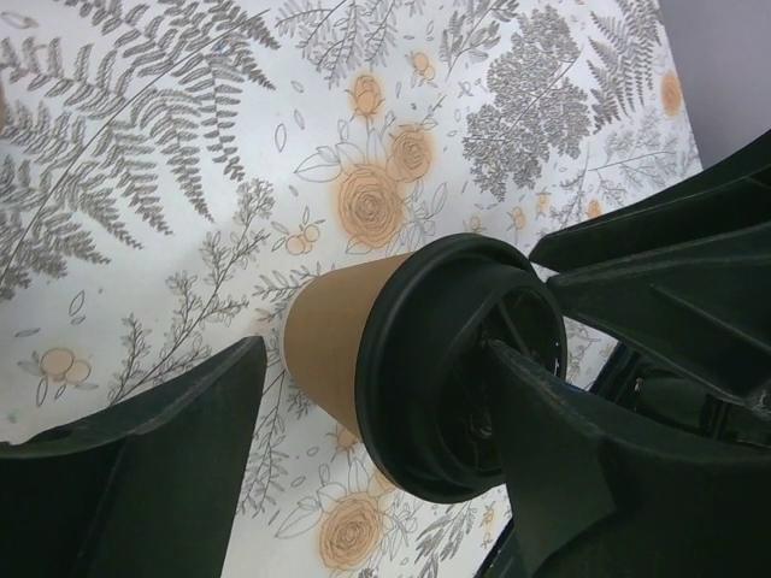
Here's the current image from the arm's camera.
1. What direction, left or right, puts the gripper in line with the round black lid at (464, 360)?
Right
